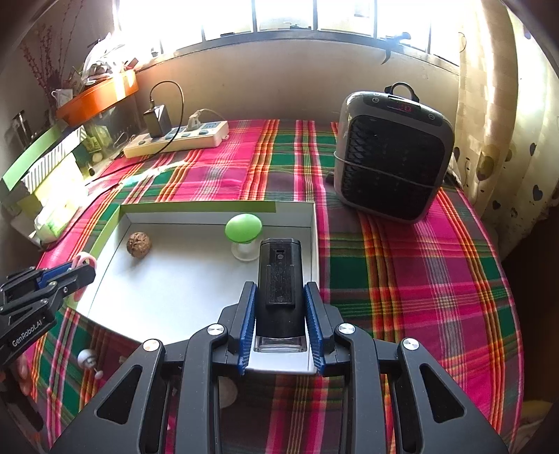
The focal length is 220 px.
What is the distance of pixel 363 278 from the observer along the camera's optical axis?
0.603ft

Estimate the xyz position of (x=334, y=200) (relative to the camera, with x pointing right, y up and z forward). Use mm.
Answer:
(67, 41, 249)

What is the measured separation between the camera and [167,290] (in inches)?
7.20

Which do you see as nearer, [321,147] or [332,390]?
[332,390]

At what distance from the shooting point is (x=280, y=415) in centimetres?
11.5

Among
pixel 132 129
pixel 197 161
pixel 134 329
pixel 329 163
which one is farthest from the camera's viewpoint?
pixel 132 129

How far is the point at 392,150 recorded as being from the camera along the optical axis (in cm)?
16.4

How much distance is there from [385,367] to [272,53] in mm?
560

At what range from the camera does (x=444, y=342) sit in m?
0.132

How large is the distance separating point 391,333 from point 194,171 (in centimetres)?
32.8

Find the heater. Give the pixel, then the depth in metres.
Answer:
(391, 153), 0.166 metres

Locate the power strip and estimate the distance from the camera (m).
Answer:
[182, 138], 0.356 m

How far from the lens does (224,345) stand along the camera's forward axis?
0.074 meters

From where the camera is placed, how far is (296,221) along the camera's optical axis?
0.216m

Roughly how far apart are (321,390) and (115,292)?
221mm

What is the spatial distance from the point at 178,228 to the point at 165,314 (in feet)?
0.336

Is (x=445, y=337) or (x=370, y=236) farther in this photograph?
(x=370, y=236)

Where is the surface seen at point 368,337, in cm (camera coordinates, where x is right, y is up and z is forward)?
(3.4, -3.9, 7.0)

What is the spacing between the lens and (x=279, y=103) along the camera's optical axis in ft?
1.523
